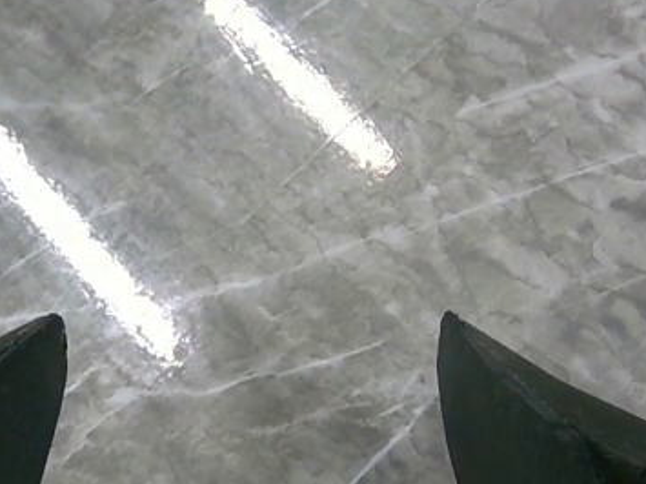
Estimate how far from the lens point x=637, y=397 is. Measure in m.
=> 0.210
Depth reading at point x=499, y=228? Measure in m.
=> 0.216
How far from the camera would you say point x=601, y=20 is? Measure in m.
=> 0.220
How far does point x=572, y=344 lie from the point of view of this shot? Measure in m.
=> 0.212
What's the depth to point x=528, y=95? Measure in m.
=> 0.219
